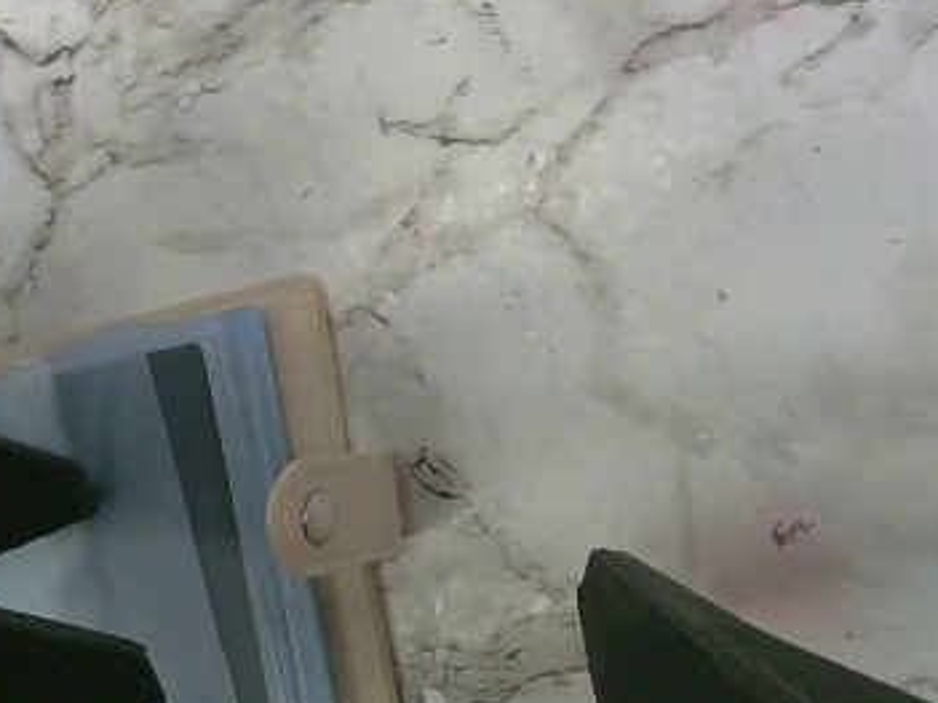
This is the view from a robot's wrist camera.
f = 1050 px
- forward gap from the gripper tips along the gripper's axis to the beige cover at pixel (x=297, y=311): 90 mm
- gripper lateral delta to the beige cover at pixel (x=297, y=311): Right: 3 mm
